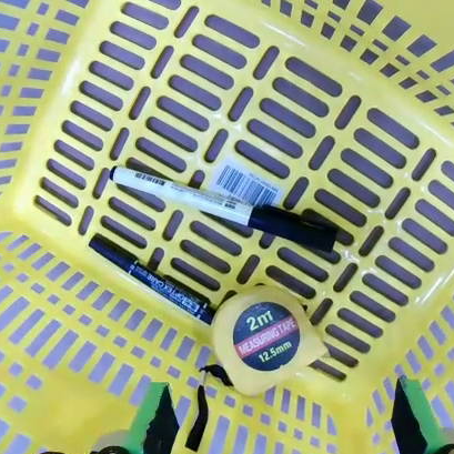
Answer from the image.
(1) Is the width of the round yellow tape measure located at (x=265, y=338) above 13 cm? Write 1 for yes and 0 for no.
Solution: 0
